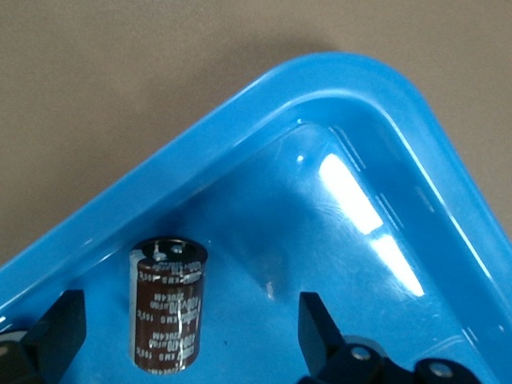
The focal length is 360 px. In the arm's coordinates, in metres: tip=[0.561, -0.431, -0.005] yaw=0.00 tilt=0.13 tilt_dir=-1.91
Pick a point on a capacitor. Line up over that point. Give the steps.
Capacitor: pixel (167, 305)
Spot straight below the gripper: (192, 311)
Gap right in the picture ≈ -0.006 m
Gap up in the picture ≈ 0.020 m
Picture right, in the arm's axes = (cos(yaw), sin(yaw)) = (cos(0.00), sin(0.00)) = (1.000, 0.000)
Picture up, in the arm's axes = (-sin(yaw), cos(yaw)) = (0.000, 1.000)
Move = gap right × picture right + gap up × picture up = -0.006 × (1.000, 0.000) + 0.020 × (0.000, 1.000) = (-0.006, 0.020) m
Goal = tip + move = (0.561, -0.431) + (-0.006, 0.020) = (0.555, -0.411) m
Length of the move = √((-0.006)² + 0.020²) = 0.021 m
Already lined up (within 0.02 m)? 0.021 ≥ 0.02, so no
